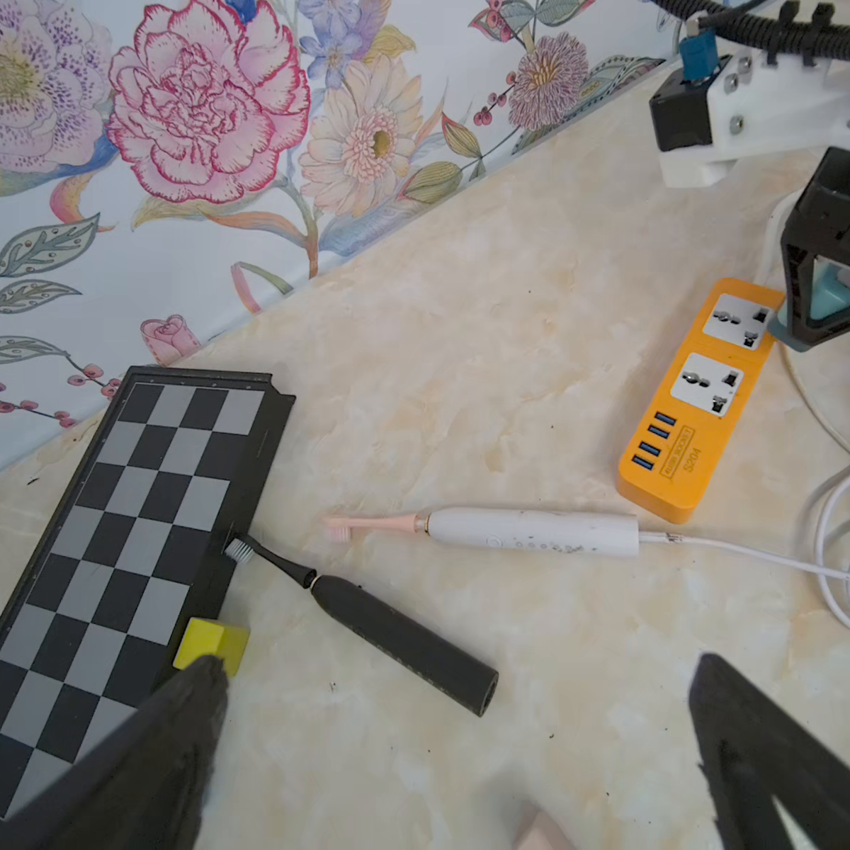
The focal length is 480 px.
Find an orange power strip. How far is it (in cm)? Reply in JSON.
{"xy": [681, 438], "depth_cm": 28.9}
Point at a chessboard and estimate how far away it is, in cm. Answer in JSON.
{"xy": [129, 568], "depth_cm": 34.4}
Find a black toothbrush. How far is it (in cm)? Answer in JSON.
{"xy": [370, 618], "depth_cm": 30.1}
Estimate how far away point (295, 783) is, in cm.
29.3
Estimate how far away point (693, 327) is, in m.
0.321
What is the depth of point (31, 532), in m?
0.434
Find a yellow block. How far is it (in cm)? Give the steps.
Position in the image: (209, 639)
Opposite edges: (181, 641), (242, 655)
Size in the image = sqrt((242 - 181)^2 + (655 - 641)^2) = 63 px
True size ≈ 4.0 cm
Distance from the camera = focal length * true size / size in the image = 480 * 4.0 / 63 = 30.5 cm
